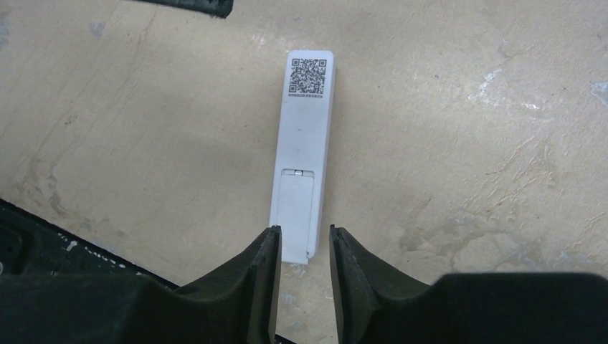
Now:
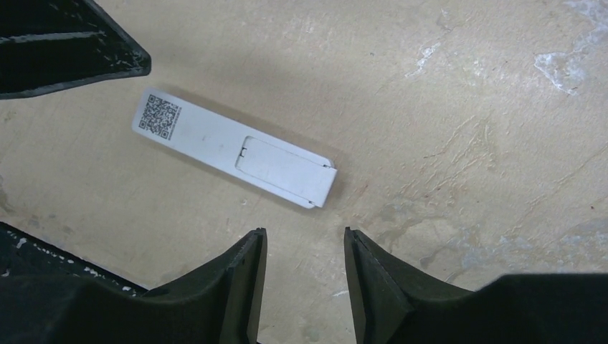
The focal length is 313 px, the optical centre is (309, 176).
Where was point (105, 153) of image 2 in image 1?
[165, 159]
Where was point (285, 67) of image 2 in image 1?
[352, 84]
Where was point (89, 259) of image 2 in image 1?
[141, 264]
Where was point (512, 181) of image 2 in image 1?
[571, 199]
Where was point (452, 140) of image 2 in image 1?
[512, 159]
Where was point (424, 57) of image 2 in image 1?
[486, 81]
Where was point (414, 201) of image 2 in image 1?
[476, 215]
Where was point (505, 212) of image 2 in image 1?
[564, 228]
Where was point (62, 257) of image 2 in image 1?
[113, 261]
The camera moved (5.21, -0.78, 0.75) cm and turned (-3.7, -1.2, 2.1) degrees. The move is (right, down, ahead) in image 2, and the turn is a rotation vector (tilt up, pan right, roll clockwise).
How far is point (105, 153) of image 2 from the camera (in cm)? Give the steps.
In image 1: (165, 159)
Lens distortion: small
Without the rotation = (165, 159) rotated by (3.7, 1.2, -2.1) degrees = (171, 144)
Shift in x = 171 − 105 = 66 px
Pixels from centre = 171 − 309 = -138 px
Depth = (focal length × move right − pixels from centre × move ahead) ÷ shift = (313 × 5.21 − (-138) × 0.75) ÷ 66 = (1630.73 − (-103.5)) ÷ 66 = 1734.23 ÷ 66 = 26.3 cm
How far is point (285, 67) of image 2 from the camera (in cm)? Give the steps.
In image 1: (352, 84)
Lens distortion: small
Without the rotation = (352, 84) rotated by (3.7, 1.2, -2.1) degrees = (356, 60)
Shift in x = 356 − 285 = 71 px
Pixels from centre = 356 − 309 = 47 px
Depth = (focal length × move right − pixels from centre × move ahead) ÷ shift = (313 × 5.21 − 47 × 0.75) ÷ 71 = (1630.73 − 35.25) ÷ 71 = 1595.48 ÷ 71 = 22.5 cm
